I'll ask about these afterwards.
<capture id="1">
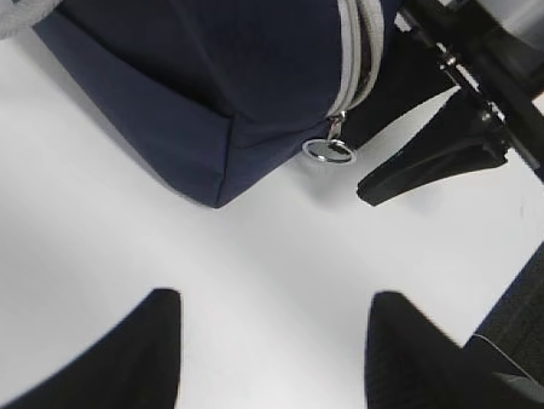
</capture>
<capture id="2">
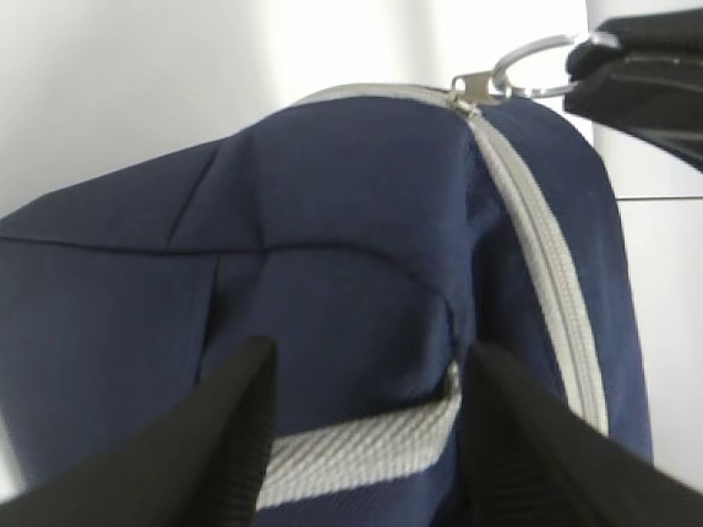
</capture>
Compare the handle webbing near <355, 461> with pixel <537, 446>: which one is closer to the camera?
Pixel <537, 446>.

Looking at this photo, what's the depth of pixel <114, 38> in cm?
29.7 cm.

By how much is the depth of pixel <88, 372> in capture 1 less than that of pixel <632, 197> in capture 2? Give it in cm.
66.1 cm.

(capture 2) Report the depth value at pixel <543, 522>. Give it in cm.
7.6 cm.

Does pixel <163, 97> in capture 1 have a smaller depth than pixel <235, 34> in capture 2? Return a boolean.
True

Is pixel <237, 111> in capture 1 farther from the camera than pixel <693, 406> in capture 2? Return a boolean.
False

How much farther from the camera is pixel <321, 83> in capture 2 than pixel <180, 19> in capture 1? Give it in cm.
17.1 cm.

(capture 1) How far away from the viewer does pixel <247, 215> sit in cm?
36.6 cm.

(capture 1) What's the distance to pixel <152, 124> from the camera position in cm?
30.4 cm.

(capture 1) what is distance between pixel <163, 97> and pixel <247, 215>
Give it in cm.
11.2 cm.

